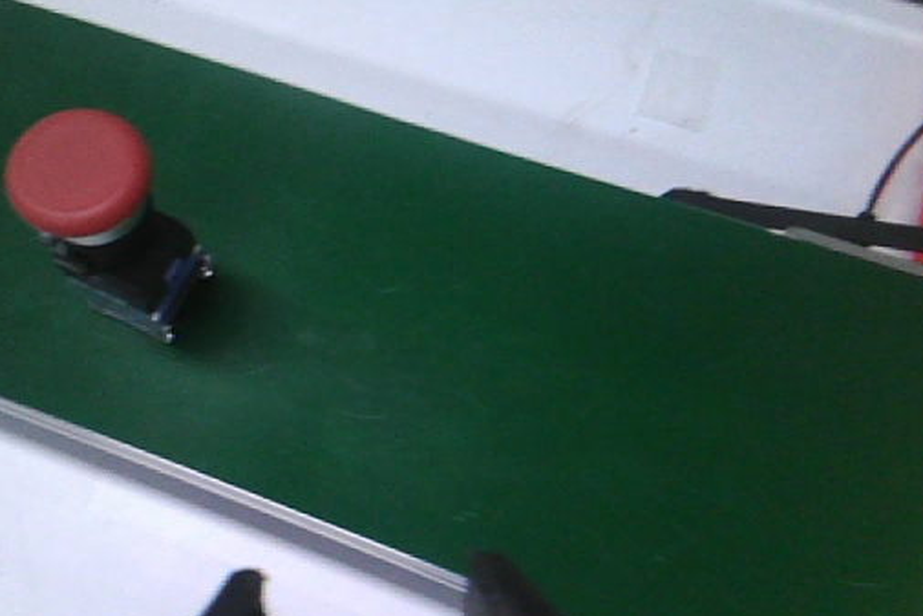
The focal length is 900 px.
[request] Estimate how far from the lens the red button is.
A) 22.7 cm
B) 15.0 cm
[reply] A
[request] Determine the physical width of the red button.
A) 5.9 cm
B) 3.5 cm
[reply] B
